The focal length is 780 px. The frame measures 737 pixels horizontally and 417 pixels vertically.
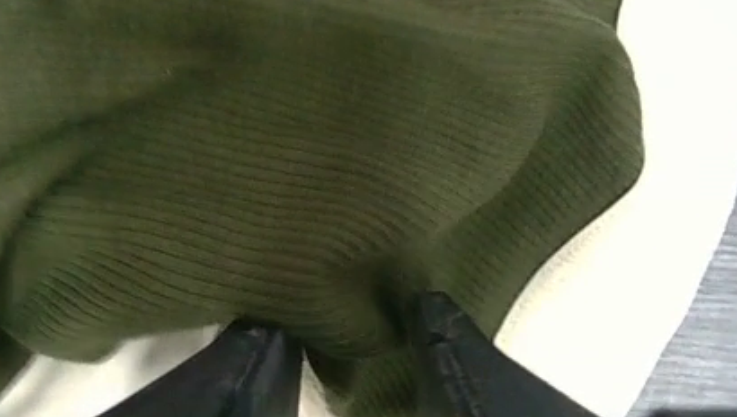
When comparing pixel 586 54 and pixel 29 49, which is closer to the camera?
pixel 29 49

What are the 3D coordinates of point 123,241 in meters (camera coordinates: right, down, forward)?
(-0.036, 0.005, 0.113)

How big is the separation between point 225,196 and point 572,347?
79 millimetres

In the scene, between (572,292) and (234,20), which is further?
(572,292)

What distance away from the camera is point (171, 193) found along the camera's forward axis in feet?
0.374

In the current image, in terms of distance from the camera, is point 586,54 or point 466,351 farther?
point 586,54

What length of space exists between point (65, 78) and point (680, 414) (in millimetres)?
94

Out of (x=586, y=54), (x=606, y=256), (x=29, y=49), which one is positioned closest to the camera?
(x=29, y=49)

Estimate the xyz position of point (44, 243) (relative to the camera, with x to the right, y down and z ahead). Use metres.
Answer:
(-0.046, 0.005, 0.111)

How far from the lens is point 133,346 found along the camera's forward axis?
0.461ft

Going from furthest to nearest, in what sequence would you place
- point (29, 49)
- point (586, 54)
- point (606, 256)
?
point (606, 256), point (586, 54), point (29, 49)

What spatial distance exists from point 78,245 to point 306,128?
3.7 cm

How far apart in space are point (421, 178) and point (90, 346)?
5.7 cm

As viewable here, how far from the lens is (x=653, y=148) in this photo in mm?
152

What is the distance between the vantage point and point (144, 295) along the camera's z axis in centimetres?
11.5

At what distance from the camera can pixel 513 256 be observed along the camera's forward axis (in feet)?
0.458

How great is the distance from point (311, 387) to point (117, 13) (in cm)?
7.8

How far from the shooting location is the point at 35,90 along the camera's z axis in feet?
0.343

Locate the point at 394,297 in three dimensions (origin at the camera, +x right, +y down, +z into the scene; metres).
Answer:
(0.004, 0.015, 0.132)

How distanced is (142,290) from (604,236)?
0.088 meters

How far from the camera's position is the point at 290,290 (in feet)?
0.394

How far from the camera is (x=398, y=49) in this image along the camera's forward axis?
0.380 feet

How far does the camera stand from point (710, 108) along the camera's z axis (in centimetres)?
15.4
